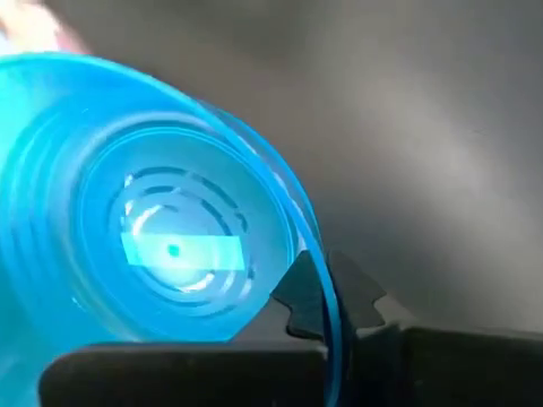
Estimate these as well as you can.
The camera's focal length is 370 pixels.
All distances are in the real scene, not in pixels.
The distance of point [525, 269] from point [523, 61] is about 13.4 centimetres.
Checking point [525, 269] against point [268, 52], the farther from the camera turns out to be point [268, 52].
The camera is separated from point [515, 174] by 22.8 centimetres.
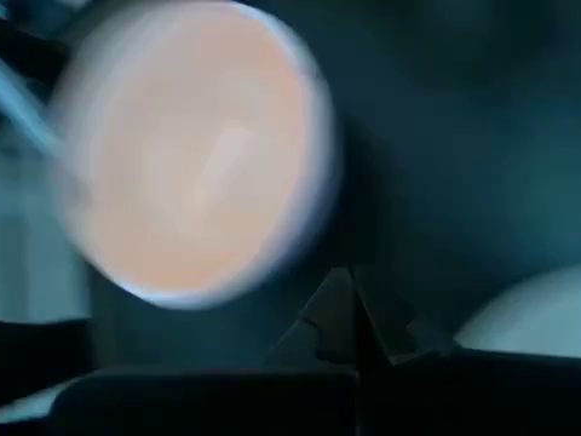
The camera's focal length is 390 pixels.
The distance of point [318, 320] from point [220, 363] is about 29.1 centimetres.
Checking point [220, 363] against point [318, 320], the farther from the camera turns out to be point [220, 363].
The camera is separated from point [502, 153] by 26.9 centimetres.
